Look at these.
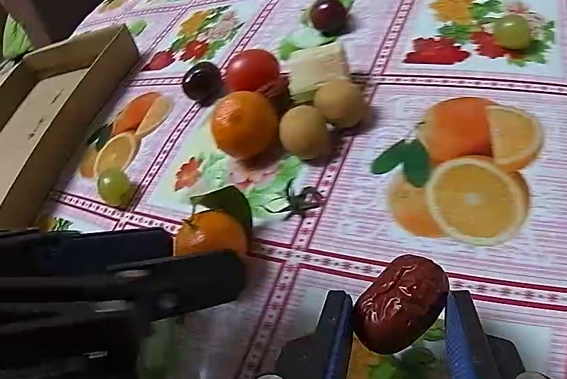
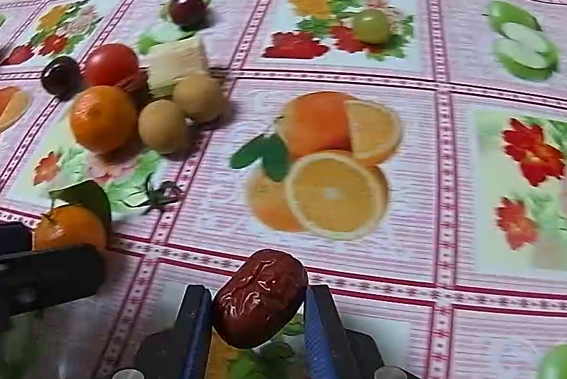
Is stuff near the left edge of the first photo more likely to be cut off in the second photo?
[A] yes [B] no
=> [A]
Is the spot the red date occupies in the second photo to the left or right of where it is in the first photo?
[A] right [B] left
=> [B]
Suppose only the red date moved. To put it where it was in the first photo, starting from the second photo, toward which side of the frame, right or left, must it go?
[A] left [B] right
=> [B]
